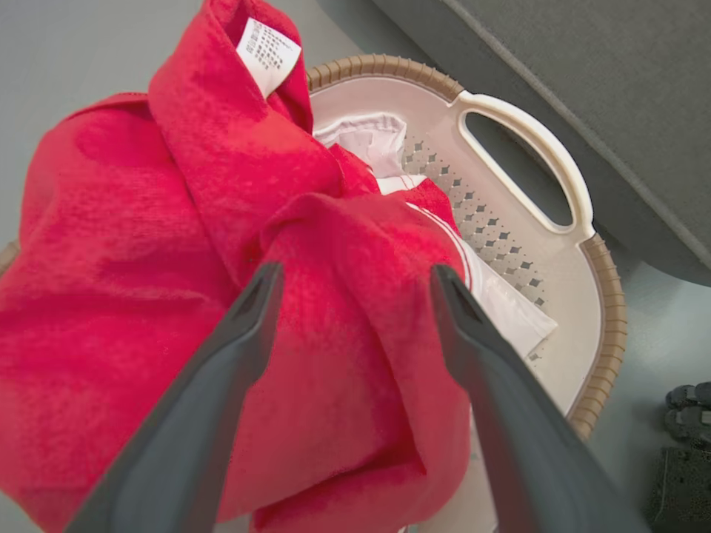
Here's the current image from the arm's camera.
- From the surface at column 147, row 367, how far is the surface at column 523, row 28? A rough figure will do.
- roughly 13 inches
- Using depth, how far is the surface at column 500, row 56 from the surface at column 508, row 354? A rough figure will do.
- roughly 12 inches
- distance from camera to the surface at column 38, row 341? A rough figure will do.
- roughly 5 inches
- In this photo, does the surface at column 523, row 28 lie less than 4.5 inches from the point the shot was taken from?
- no
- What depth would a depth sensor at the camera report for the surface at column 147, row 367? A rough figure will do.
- roughly 5 inches
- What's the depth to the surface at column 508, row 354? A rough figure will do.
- roughly 3 inches
